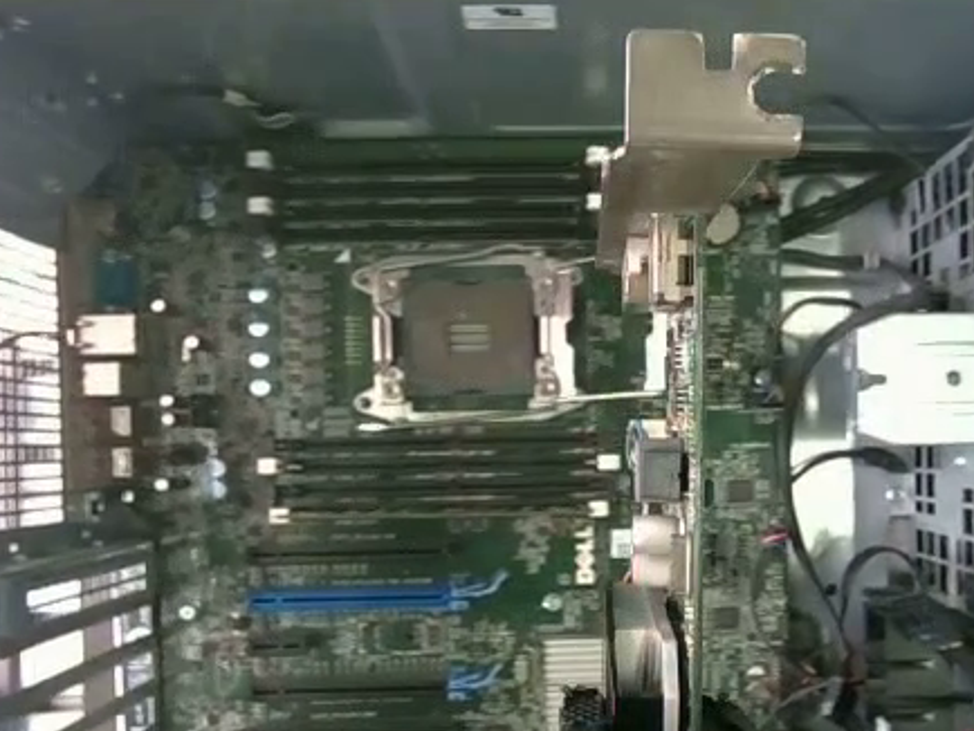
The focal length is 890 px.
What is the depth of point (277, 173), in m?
0.391
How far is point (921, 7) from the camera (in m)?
0.273
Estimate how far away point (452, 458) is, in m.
0.399
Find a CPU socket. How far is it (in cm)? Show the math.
Position in the image: (470, 332)
Edge pixels: (374, 339), (567, 334)
Apparent size = √((567 − 374)² + (339 − 334)²) = 193 px
True size ≈ 8.7 cm
Distance from the camera = focal length × true size / apparent size = 890 × 8.7 / 193 = 40.1 cm
